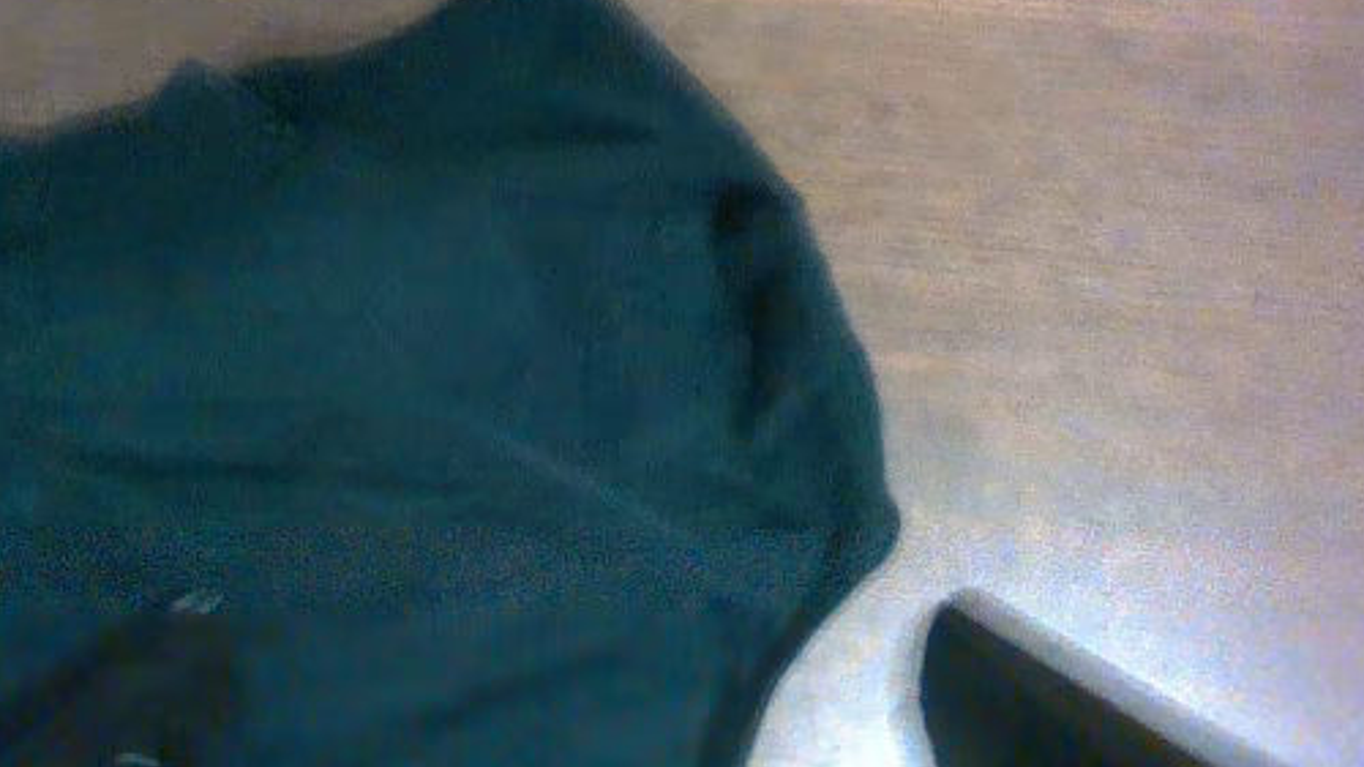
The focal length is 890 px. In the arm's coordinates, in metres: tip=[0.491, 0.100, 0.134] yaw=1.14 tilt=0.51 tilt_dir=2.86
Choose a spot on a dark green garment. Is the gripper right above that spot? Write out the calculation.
Dark green garment: at (356, 342)
Spot straight below the gripper: (615, 487)
Gap right in the picture ≈ -0.071 m
Gap up in the picture ≈ 0.038 m
Picture right, in the arm's axes = (cos(yaw), sin(yaw)) = (cos(1.14), sin(1.14)) = (0.418, 0.909)
Picture up, in the arm's axes = (-sin(yaw), cos(yaw)) = (-0.909, 0.418)
Move = gap right × picture right + gap up × picture up = -0.071 × (0.418, 0.909) + 0.038 × (-0.909, 0.418) = (-0.064, -0.049) m
Target = tip + move = (0.491, 0.100) + (-0.064, -0.049) = (0.427, 0.051) m
Length of the move = √((-0.064)² + (-0.049)²) = 0.081 m
Lined up (within 0.02 m)? 0.081 ≥ 0.02, so no
